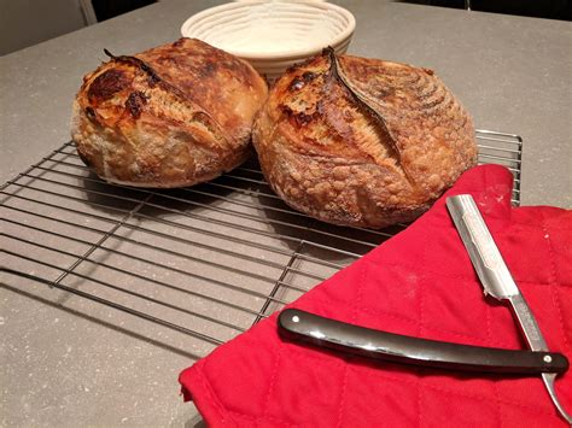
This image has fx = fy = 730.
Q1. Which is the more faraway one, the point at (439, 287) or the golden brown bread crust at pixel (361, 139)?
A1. golden brown bread crust at pixel (361, 139)

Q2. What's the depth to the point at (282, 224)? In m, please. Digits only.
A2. 0.742

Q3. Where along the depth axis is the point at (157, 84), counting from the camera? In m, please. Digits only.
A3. 0.747

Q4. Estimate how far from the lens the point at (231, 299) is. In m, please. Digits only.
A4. 0.660

